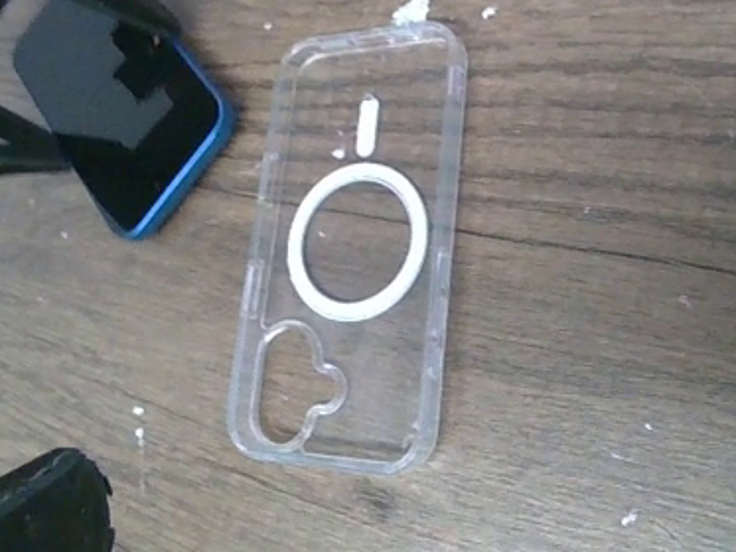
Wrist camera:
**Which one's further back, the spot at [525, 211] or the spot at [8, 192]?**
the spot at [8, 192]

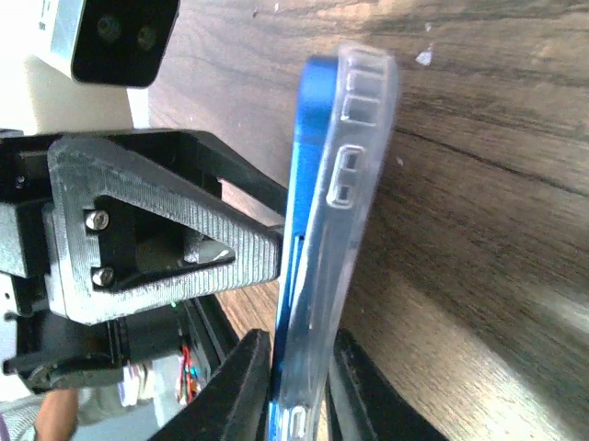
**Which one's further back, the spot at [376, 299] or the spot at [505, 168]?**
the spot at [376, 299]

